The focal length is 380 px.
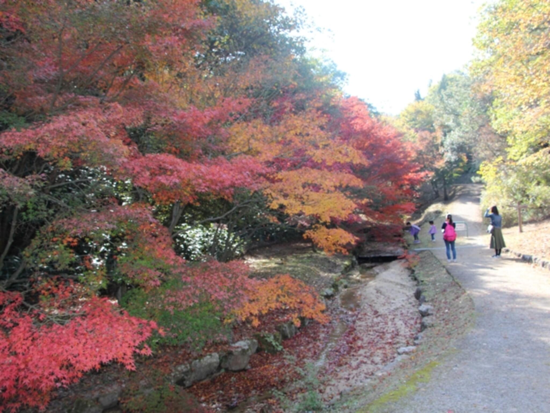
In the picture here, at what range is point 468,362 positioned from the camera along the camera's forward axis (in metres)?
4.91

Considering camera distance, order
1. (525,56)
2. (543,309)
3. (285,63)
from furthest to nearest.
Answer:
1. (285,63)
2. (525,56)
3. (543,309)

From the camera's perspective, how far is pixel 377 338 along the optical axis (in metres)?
7.73

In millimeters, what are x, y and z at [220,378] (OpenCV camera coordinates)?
(-899, 2852, 6332)

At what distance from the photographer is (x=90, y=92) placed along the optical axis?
271 inches

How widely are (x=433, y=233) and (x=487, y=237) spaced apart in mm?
2206

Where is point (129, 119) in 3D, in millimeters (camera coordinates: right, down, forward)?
(-2286, -1365, 5973)

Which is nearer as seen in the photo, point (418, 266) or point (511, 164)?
point (418, 266)

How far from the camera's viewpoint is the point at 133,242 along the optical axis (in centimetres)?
612

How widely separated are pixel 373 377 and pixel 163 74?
7069 millimetres

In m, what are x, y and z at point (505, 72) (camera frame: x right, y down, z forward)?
(6.55, -3.81, 10.85)

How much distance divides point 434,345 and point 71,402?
5.26 metres

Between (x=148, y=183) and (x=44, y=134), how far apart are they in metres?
1.56

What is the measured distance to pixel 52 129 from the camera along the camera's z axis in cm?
455

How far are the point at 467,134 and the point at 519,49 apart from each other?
50.5 ft

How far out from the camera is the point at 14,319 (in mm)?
4461

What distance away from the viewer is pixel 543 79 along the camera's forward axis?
9.16 metres

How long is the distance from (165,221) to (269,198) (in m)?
2.80

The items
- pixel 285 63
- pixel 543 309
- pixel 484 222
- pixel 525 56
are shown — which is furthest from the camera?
pixel 484 222

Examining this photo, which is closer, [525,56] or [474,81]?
[525,56]

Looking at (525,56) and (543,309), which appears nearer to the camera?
(543,309)

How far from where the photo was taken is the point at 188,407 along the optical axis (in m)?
5.00

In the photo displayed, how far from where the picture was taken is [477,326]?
20.3ft
